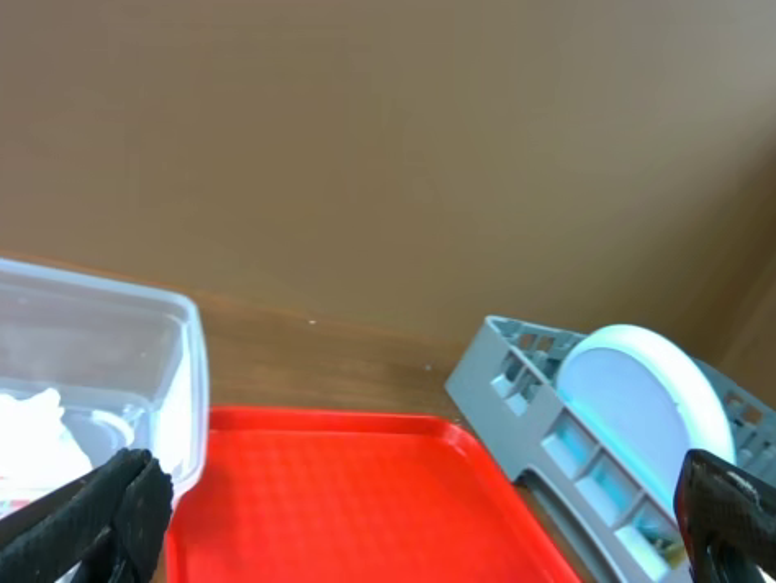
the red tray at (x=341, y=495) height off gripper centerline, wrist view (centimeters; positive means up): -25
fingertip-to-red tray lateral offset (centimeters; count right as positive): -6
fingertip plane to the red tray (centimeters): 23
